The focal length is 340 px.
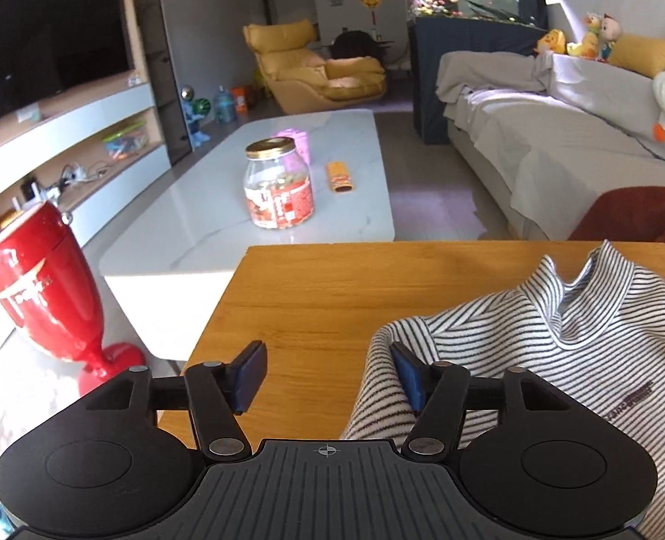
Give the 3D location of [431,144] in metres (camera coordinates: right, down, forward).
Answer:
(0.669, -0.838, 2.108)

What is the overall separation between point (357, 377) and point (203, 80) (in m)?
3.873

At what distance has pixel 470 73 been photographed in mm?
1612

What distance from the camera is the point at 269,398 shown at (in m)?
0.196

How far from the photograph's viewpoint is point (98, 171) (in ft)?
6.113

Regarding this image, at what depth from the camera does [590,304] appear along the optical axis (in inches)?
7.36

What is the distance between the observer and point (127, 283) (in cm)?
55.8

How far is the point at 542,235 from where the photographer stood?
0.858 meters

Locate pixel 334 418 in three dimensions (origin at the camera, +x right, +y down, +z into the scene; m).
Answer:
(0.002, 0.085, 0.181)

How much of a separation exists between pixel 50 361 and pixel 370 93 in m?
2.274

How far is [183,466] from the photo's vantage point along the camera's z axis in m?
0.052

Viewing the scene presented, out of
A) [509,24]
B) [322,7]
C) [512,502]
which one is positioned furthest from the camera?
[322,7]

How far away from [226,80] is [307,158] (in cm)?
368.4

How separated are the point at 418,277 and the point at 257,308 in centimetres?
13.2

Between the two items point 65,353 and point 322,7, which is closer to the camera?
point 65,353

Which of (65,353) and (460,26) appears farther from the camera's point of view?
(460,26)

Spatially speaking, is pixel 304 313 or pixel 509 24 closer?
pixel 304 313

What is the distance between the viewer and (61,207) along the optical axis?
147.0 cm

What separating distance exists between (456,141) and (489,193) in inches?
22.14

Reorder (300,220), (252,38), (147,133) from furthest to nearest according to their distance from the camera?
(147,133) > (252,38) > (300,220)

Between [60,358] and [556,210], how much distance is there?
4.352ft

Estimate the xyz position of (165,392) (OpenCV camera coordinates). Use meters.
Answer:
(-0.049, 0.037, 0.088)

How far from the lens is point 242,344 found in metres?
0.234
